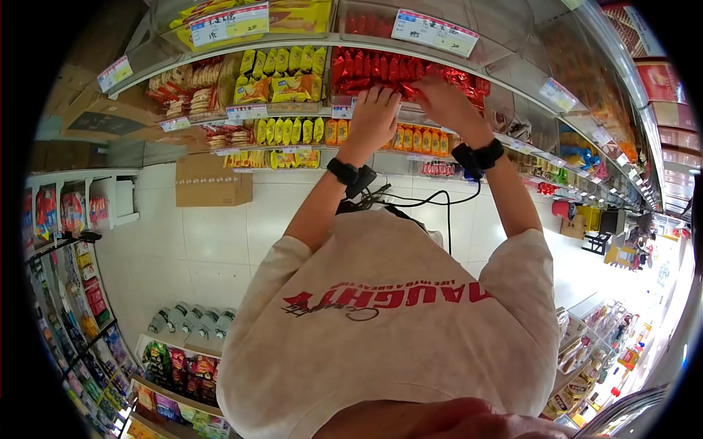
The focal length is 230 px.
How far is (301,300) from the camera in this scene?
0.944 ft

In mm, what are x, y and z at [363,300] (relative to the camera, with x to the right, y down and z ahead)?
(-5, 97, 278)

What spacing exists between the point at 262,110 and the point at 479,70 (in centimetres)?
45.9

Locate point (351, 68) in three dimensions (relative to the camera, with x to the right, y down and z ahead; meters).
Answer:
(-0.036, -0.346, 0.410)

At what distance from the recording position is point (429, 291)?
0.911 feet

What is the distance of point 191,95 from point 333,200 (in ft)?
1.66

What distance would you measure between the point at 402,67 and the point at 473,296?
1.620 ft

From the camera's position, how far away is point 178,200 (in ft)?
3.46

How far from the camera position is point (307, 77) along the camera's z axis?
439mm

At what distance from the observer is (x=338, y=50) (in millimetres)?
396

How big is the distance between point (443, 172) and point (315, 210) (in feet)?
3.19

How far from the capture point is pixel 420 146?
2.610 ft

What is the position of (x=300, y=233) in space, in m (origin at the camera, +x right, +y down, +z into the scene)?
(-0.119, 0.016, 0.389)

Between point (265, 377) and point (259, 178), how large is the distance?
4.703 ft

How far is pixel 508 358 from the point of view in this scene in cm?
16.9

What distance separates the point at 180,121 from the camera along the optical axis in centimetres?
38.0

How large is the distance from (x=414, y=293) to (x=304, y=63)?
0.57 m

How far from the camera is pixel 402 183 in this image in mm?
1570
